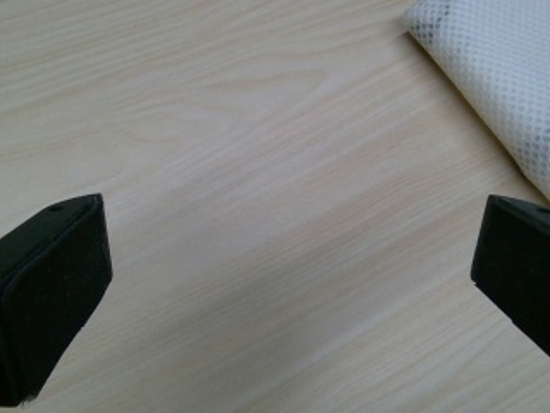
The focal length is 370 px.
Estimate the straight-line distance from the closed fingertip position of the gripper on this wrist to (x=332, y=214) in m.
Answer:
0.085

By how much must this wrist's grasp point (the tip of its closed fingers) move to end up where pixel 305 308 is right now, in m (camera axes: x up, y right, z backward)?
(-0.046, 0.007, -0.065)

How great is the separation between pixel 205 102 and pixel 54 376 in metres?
0.151

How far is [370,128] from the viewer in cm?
21.3

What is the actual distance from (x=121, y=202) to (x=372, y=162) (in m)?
0.133

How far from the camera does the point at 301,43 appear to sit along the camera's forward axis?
228 mm

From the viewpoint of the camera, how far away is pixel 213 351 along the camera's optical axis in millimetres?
165

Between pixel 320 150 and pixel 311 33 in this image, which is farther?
pixel 311 33

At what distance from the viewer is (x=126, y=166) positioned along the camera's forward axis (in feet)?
0.624

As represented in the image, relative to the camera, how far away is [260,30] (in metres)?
0.229

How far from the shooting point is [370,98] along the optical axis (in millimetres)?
220

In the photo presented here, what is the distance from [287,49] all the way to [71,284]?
0.195 metres

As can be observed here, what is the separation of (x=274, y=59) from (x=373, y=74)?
61mm

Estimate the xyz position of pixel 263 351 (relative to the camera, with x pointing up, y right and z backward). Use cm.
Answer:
(-6.5, -0.5, -16.8)

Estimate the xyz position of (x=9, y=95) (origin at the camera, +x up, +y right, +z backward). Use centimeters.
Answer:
(6.0, -14.3, -19.6)

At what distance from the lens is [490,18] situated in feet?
0.743

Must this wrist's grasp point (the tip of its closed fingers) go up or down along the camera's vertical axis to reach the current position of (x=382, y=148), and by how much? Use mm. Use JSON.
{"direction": "up", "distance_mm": 34}

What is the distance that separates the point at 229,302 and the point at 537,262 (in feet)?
0.414

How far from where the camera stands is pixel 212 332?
0.551ft

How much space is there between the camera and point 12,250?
2.47 inches

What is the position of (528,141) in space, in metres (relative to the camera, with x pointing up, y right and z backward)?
(0.034, 0.135, -0.201)

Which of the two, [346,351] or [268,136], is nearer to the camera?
[346,351]

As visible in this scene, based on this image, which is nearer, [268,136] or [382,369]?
[382,369]

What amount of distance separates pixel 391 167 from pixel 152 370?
0.156m

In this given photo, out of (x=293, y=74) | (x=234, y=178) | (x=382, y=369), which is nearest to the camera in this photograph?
(x=382, y=369)

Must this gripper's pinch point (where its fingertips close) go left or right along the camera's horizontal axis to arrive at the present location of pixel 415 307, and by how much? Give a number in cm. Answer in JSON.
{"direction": "right", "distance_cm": 6.1}

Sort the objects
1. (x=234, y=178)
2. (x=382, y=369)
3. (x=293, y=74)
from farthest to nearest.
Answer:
(x=293, y=74) > (x=234, y=178) > (x=382, y=369)
